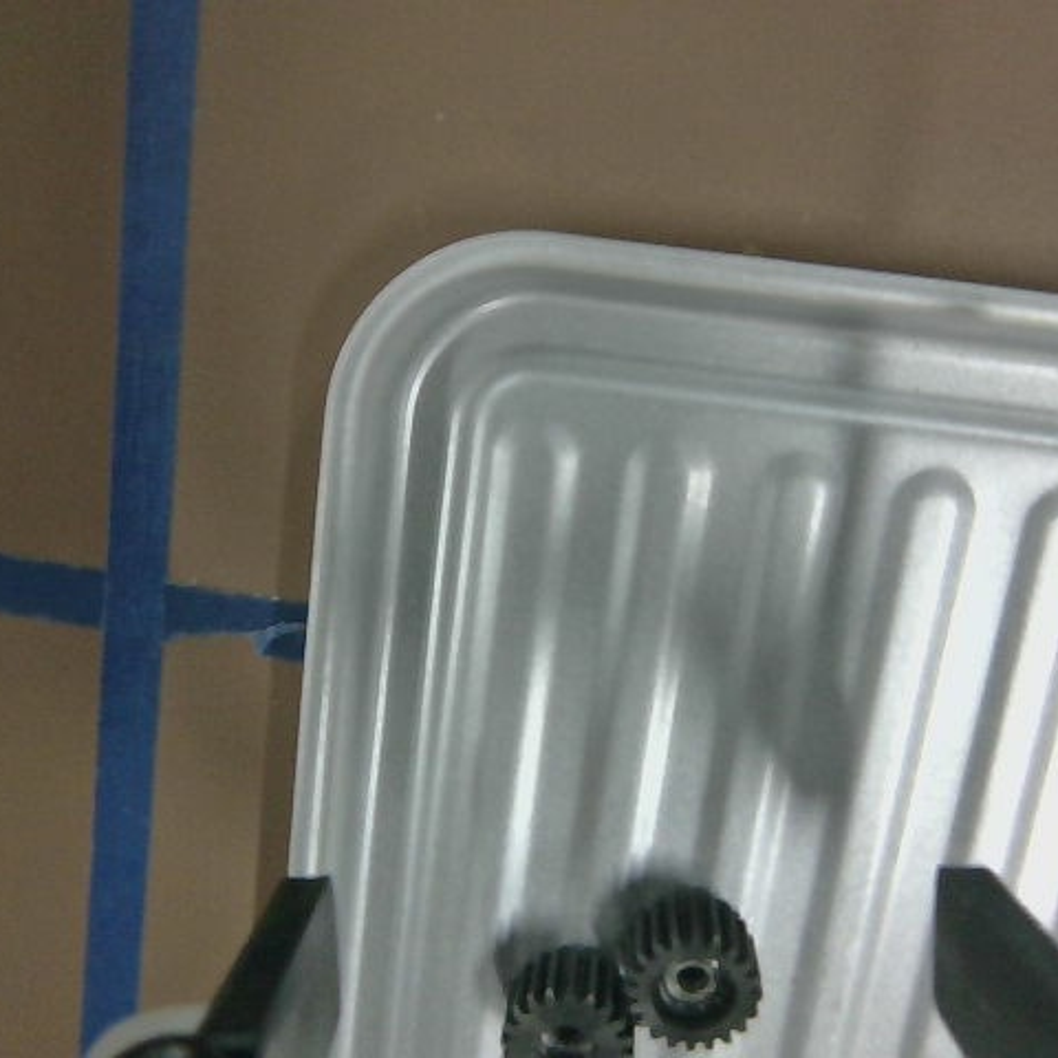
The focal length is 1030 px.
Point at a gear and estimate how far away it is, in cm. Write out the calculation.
Location: (565, 1012)
Endpoints: (508, 1001), (624, 1001)
Apparent size = 624 − 508 = 116 px
True size ≈ 1.9 cm
Distance from the camera = focal length × true size / apparent size = 1030 × 1.9 / 116 = 16.9 cm
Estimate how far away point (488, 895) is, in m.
0.172
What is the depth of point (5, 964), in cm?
18.0
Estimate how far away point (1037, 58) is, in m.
0.144
